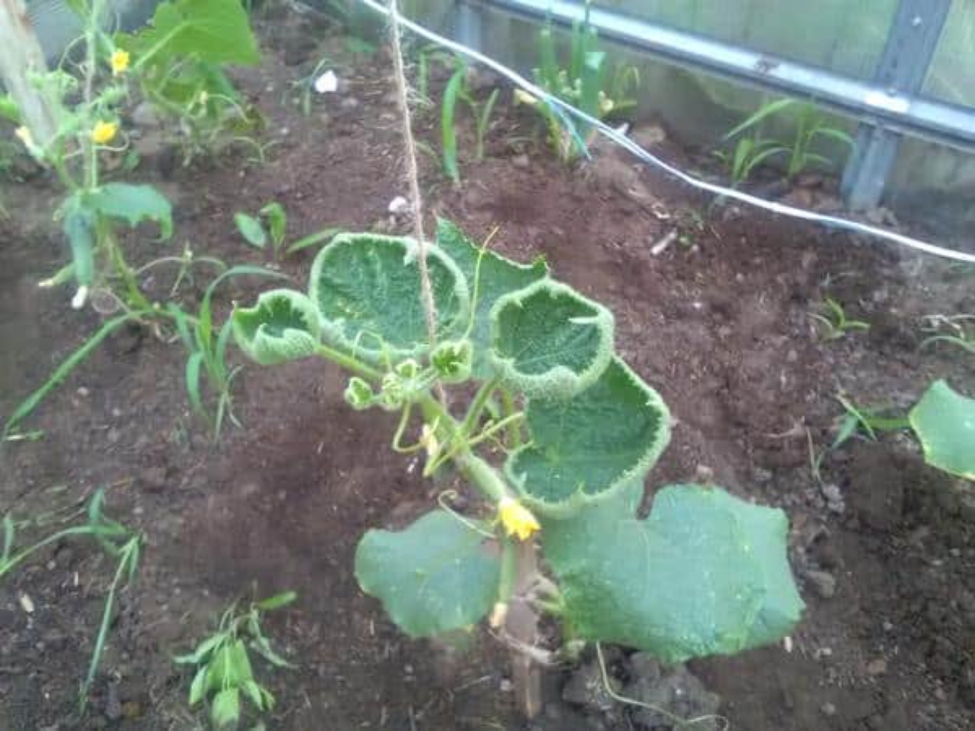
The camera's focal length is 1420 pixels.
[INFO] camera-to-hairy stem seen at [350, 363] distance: 866 millimetres.
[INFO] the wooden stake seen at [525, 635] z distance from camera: 1080 millimetres.
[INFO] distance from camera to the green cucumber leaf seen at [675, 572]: 906 millimetres.
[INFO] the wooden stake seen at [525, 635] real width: 21 millimetres.
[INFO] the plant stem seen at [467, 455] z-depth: 906 millimetres.
